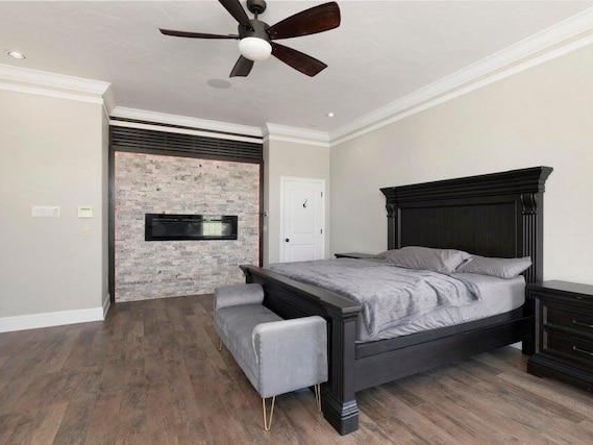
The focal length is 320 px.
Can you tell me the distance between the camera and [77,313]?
161 inches

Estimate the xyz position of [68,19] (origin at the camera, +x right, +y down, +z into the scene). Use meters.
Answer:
(-1.93, -1.73, 2.82)

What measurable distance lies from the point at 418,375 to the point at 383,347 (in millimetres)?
773

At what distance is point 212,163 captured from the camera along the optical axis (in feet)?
18.8

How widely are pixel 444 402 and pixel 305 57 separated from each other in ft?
9.27

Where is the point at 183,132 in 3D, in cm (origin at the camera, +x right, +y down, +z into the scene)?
(-189, -151, 551)

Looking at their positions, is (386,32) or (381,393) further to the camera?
(386,32)

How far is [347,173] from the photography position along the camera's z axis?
5680 millimetres

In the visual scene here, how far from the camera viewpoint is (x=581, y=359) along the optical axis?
2.25 meters

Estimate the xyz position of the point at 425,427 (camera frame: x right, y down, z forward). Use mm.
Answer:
(788, 1247, 1908)

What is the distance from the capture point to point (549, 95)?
112 inches

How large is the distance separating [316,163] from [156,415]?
482cm

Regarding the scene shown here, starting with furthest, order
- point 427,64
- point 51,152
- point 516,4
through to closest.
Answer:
point 51,152 > point 427,64 > point 516,4

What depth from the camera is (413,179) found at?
4282 mm

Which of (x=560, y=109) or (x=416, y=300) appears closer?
(x=416, y=300)

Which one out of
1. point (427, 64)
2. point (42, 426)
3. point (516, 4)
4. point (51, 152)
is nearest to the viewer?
point (42, 426)

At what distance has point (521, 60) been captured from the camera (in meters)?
3.02

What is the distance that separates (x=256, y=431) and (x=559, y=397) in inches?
83.4

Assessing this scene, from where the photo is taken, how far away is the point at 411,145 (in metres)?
4.31

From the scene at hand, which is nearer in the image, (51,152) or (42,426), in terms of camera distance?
(42,426)

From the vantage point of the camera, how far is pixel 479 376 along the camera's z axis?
2.53 metres

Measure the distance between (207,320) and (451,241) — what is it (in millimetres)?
3179

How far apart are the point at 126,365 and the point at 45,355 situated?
0.88m
